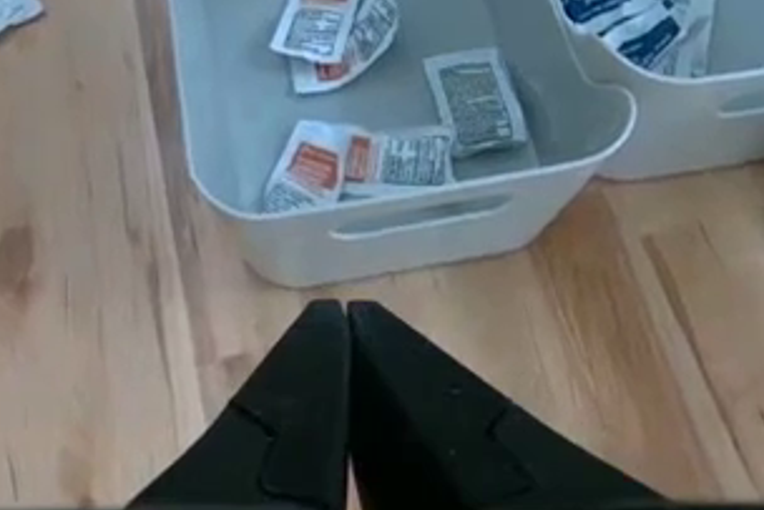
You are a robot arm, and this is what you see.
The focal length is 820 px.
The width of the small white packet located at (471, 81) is three centimetres.
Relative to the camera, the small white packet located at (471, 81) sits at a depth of thirty-four centimetres.
